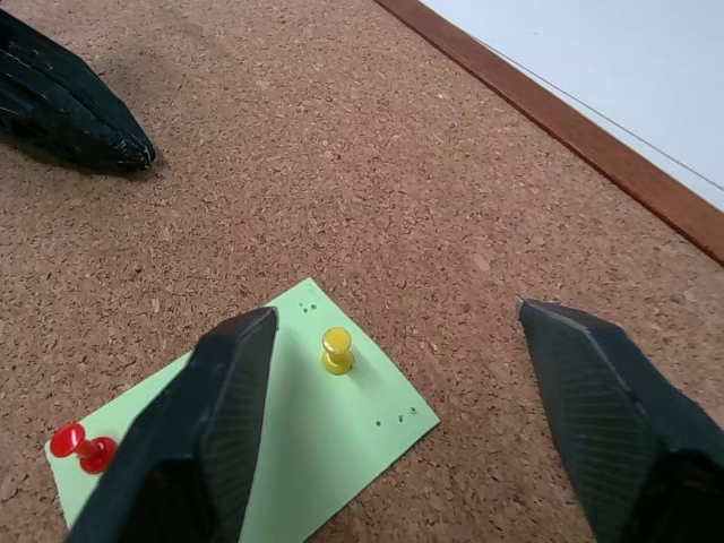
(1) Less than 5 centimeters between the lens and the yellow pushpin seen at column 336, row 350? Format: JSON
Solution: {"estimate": false}
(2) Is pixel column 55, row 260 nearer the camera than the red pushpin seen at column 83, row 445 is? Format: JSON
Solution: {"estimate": false}
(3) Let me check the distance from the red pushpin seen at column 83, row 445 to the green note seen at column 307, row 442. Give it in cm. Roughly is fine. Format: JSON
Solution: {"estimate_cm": 5}
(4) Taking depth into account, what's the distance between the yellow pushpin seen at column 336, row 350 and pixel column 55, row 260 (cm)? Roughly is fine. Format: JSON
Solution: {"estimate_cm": 9}
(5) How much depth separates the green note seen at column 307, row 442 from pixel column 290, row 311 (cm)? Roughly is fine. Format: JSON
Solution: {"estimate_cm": 2}
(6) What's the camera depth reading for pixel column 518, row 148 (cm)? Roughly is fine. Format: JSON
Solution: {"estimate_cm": 16}
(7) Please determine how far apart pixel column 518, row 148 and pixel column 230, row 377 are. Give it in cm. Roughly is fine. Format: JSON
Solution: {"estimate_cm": 14}
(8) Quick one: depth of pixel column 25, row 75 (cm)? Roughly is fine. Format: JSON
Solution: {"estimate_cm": 14}
